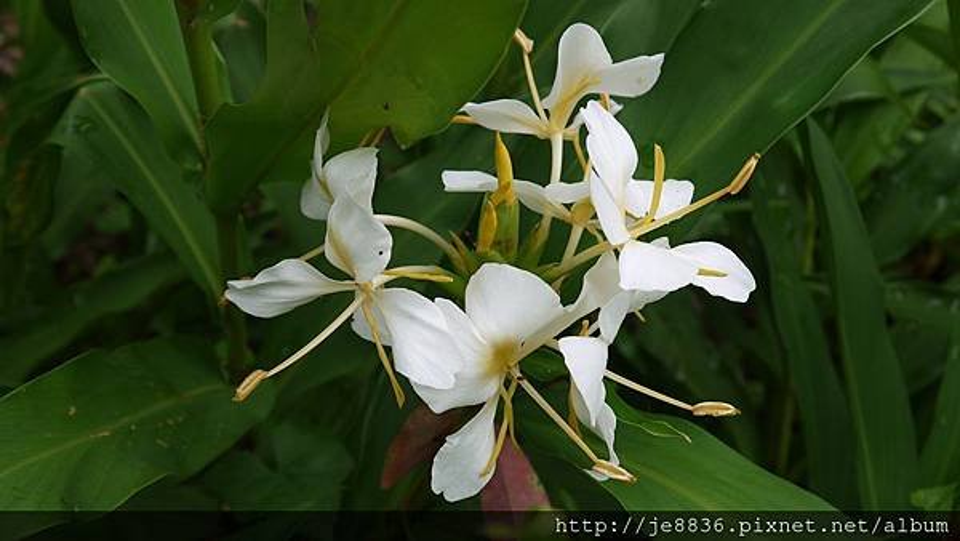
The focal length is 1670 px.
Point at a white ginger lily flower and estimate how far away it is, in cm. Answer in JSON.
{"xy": [488, 368], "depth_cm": 55.8}
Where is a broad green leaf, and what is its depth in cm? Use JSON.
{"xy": [863, 341], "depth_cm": 77.9}
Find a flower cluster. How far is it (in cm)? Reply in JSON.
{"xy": [509, 264], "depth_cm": 59.9}
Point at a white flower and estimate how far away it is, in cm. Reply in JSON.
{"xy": [368, 290], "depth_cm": 56.5}
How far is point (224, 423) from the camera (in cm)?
69.0
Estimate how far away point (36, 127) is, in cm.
83.4
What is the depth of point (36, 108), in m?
0.837
